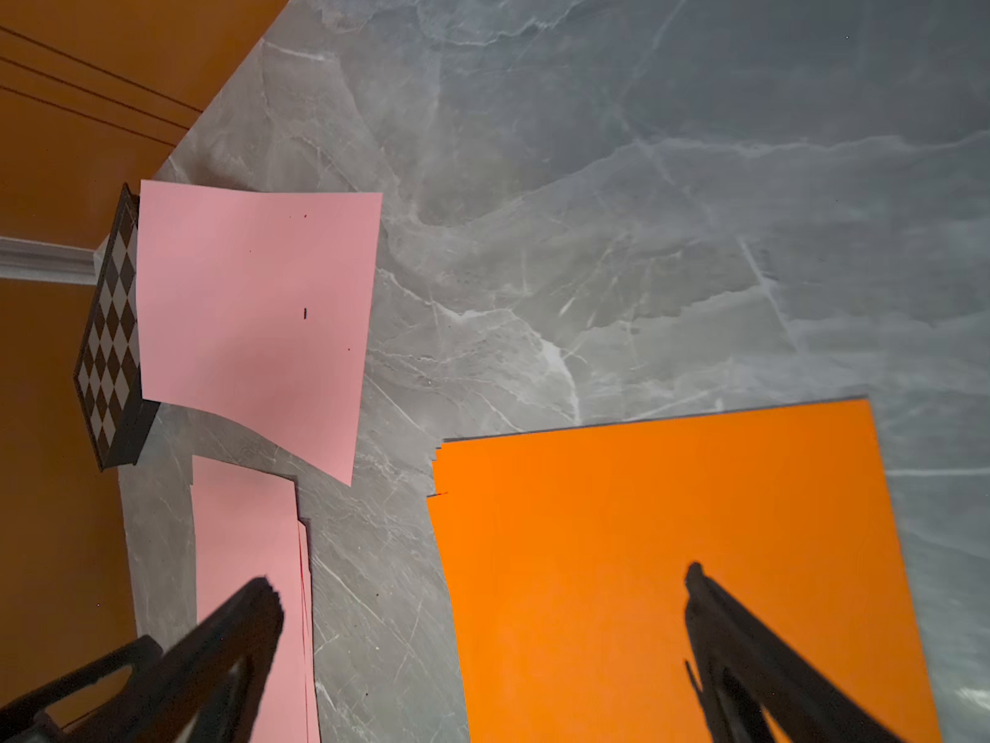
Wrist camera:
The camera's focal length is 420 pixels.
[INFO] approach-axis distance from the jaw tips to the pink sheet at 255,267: 33.0 centimeters
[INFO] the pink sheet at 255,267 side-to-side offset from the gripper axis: left: 21.8 centimeters
